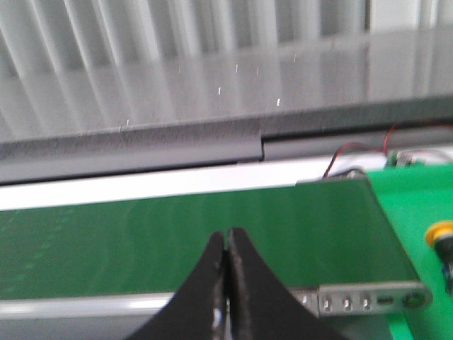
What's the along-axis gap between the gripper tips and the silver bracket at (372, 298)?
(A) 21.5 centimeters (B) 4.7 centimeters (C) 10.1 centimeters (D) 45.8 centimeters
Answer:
C
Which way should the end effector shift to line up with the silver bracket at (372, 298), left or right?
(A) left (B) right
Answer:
B
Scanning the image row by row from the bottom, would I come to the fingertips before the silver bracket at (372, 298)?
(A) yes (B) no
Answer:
B
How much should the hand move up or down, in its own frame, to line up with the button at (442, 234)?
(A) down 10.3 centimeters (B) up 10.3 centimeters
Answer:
A
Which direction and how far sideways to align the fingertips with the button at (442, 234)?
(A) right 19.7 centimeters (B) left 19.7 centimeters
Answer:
A
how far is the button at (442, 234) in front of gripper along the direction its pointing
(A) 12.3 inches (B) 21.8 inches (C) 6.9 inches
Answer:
C
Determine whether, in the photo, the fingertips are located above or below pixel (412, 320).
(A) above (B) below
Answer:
A
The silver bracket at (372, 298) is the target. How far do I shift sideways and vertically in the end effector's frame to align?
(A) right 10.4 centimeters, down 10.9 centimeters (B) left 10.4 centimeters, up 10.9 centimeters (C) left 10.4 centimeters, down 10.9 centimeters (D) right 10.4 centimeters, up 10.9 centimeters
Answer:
A
